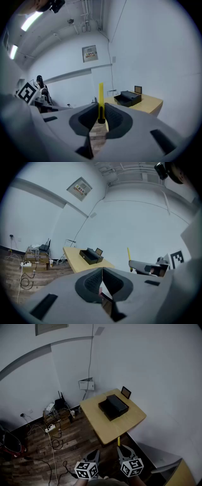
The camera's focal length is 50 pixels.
Find how much deeper pixel x=94, y=218 is than the box near x=91, y=256 in this image.
[a] 36.4 centimetres
[b] 59.4 centimetres
[c] 13.6 centimetres
[d] 22.3 centimetres

[b] 59.4 centimetres

Which of pixel x=128, y=216 and pixel x=89, y=214 is the camera farther from?
[a] pixel x=128, y=216
[b] pixel x=89, y=214

[b] pixel x=89, y=214

How much depth separates pixel x=127, y=241 from pixel x=74, y=229?
[a] 39.2 centimetres
[b] 27.0 centimetres

[a] 39.2 centimetres

What's the camera depth reading for pixel x=101, y=262?
[a] 65.9 centimetres
[b] 139.7 centimetres

[a] 65.9 centimetres

What's the range from the camera to pixel x=129, y=210?
[a] 41.9 centimetres
[b] 12.6 centimetres
[c] 23.0 centimetres
[d] 76.6 centimetres

[d] 76.6 centimetres

Tell me how far it is between pixel x=74, y=229 and the box near x=91, y=256.
[a] 168.8 centimetres
[b] 90.3 centimetres
[c] 48.3 centimetres
[d] 315.4 centimetres

[b] 90.3 centimetres

